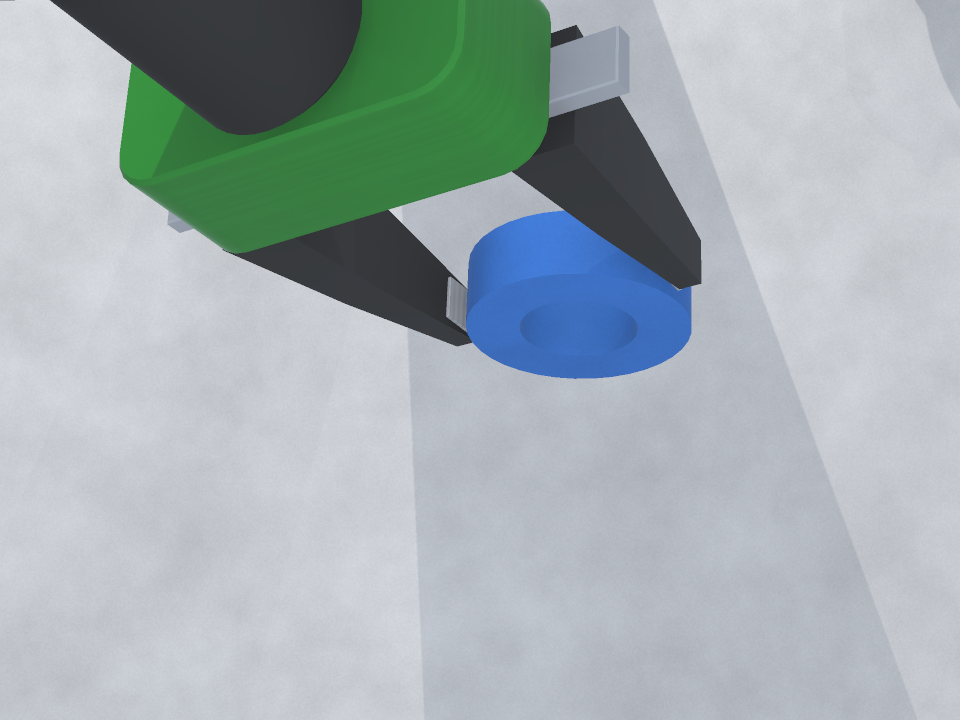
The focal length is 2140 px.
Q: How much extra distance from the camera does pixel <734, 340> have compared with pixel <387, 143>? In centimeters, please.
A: 45.1 centimeters
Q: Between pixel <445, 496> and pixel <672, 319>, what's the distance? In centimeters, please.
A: 35.6 centimeters
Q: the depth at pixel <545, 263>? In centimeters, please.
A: 55.5 centimeters
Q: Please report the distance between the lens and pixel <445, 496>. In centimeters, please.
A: 91.5 centimeters
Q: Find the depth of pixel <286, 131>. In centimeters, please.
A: 47.2 centimeters
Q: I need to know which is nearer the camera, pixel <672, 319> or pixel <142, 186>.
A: pixel <142, 186>
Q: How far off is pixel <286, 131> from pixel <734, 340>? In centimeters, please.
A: 47.8 centimeters
